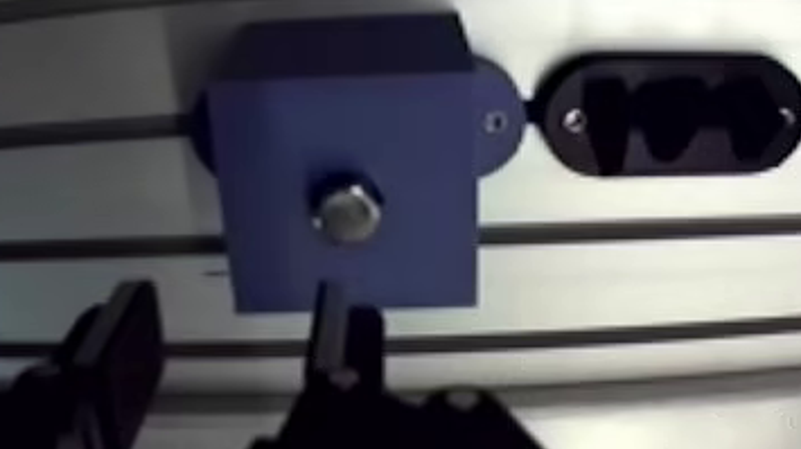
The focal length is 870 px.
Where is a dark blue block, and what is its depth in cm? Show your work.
Pixel: (339, 98)
Opposite edges: (215, 170), (475, 158)
Span in the image = √((475 − 215)² + (170 − 158)²) = 260 px
Real span ≈ 7.3 cm
Depth = focal length × real span / span in the image = 870 × 7.3 / 260 = 24.4 cm
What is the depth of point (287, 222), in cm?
25.0
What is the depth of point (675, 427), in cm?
36.4
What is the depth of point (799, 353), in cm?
36.0
